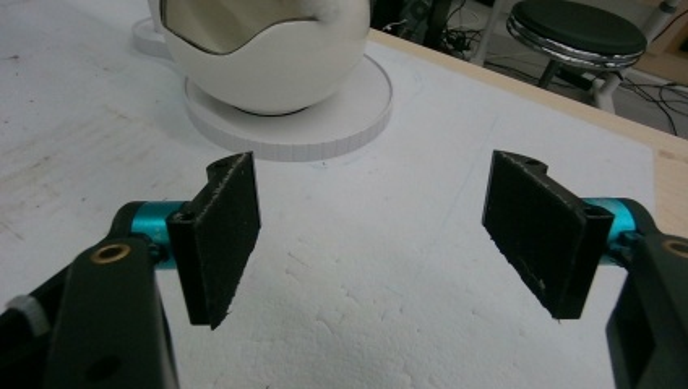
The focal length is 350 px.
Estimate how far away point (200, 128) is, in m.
0.250
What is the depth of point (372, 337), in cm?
16.5
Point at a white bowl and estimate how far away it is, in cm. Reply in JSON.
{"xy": [268, 52], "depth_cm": 18.9}
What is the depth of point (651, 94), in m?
1.771
